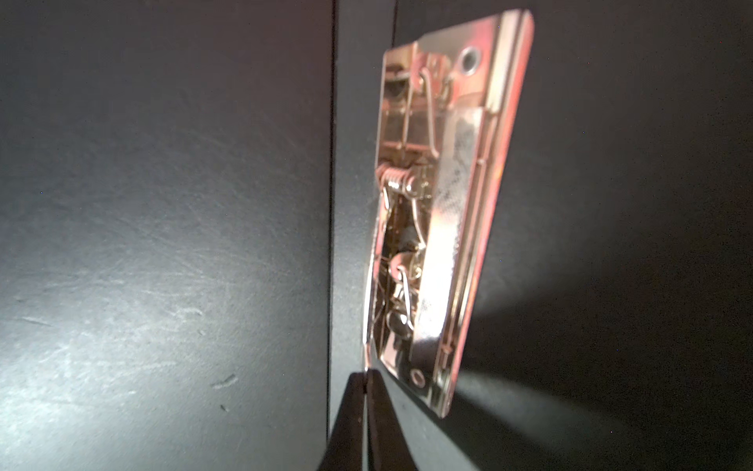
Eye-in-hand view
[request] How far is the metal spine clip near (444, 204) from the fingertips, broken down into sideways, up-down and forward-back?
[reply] Looks like 0.023 metres to the right, 0.062 metres up and 0.006 metres forward.
